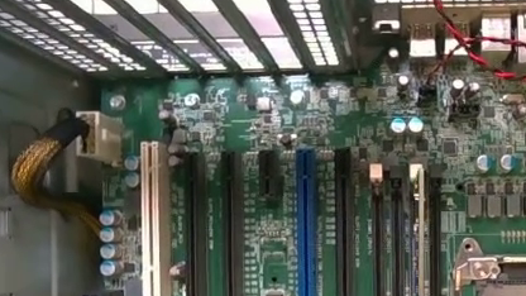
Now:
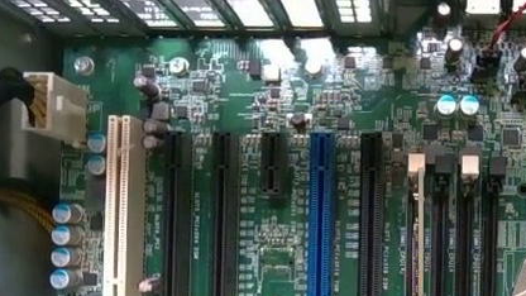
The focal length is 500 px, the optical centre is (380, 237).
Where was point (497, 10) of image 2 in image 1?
[433, 53]
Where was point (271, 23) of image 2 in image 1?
[262, 66]
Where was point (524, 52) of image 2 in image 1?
[455, 84]
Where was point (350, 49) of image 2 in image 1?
[324, 84]
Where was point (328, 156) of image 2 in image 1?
[310, 167]
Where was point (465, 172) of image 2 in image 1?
[413, 177]
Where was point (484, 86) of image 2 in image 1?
[428, 109]
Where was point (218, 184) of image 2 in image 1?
[226, 191]
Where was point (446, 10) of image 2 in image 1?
[395, 54]
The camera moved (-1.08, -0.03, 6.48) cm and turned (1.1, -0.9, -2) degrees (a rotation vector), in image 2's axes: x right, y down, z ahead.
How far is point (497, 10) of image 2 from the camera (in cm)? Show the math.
Same point in image 1: (433, 53)
Lens distortion: small
Without the rotation = (433, 53) rotated by (-1.1, 0.9, 2) degrees = (447, 66)
Shift in y = 66 − 10 = 56 px
Pixels from centre = 66 − 237 = -171 px
Depth = (focal length × move down − pixels from centre × move ahead) ÷ shift = (500 × (-0.03) − (-171) × 6.48) ÷ 56 = (-15 − (-1108.08)) ÷ 56 = 1093.08 ÷ 56 = 19.5 cm
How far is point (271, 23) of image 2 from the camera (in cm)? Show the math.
Same point in image 1: (262, 66)
Lens distortion: small
Without the rotation = (262, 66) rotated by (-1.1, 0.9, 2) degrees = (277, 73)
Shift in y = 73 − 23 = 50 px
Pixels from centre = 73 − 237 = -164 px
Depth = (focal length × move down − pixels from centre × move ahead) ÷ shift = (500 × (-0.03) − (-164) × 6.48) ÷ 50 = (-15 − (-1062.72)) ÷ 50 = 1047.72 ÷ 50 = 21.0 cm
